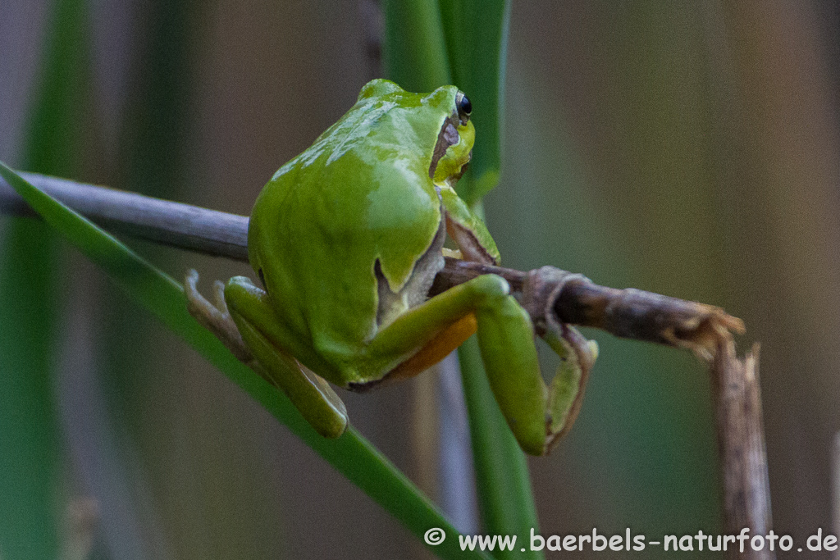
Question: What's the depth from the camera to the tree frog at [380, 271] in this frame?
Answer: 88 millimeters

